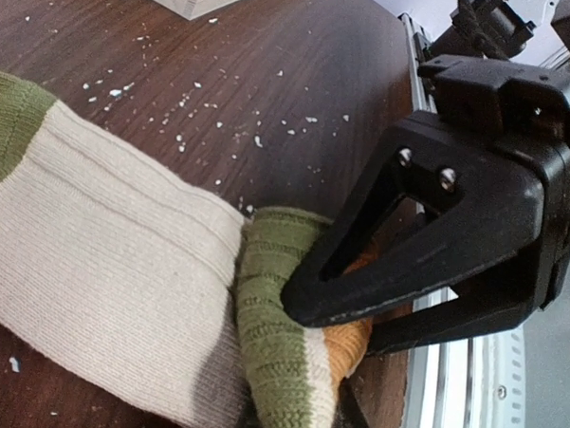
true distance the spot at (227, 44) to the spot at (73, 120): 11.9 centimetres
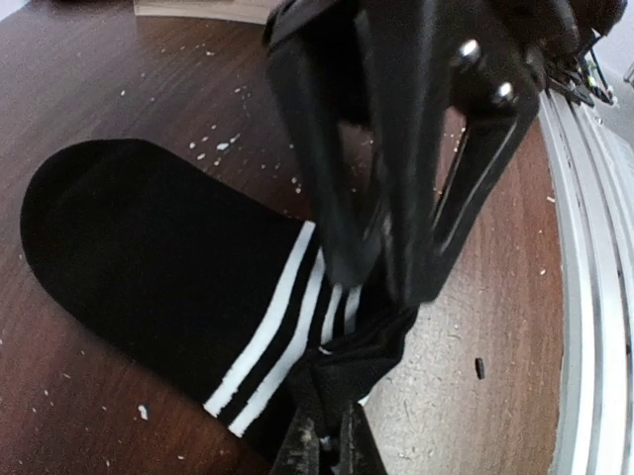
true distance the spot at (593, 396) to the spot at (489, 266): 8.5 centimetres
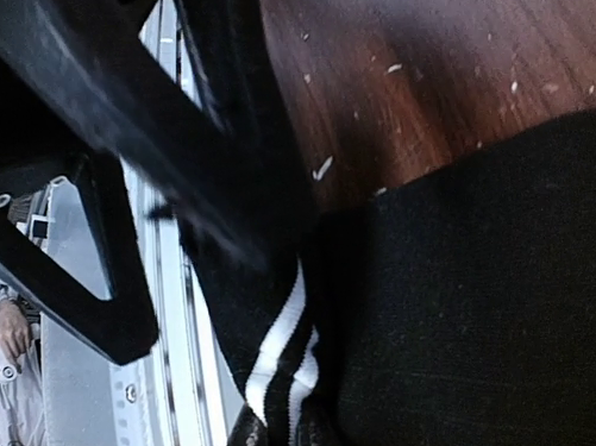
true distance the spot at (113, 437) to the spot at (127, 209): 18.3 centimetres
